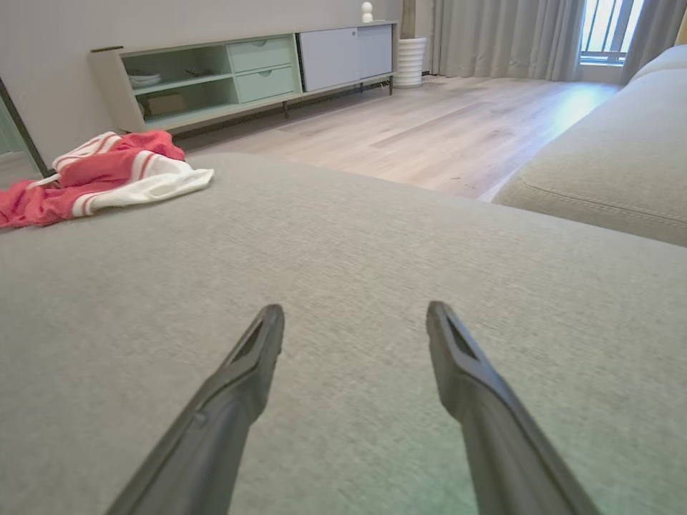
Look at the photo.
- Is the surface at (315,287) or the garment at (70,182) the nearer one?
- the surface at (315,287)
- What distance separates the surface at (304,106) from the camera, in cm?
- 276.0 cm
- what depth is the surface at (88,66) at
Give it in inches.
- 71.2 in
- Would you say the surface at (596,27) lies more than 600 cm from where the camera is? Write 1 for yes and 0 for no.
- 0
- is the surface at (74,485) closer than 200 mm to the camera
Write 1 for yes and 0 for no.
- 1
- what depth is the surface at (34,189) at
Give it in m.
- 0.379 m
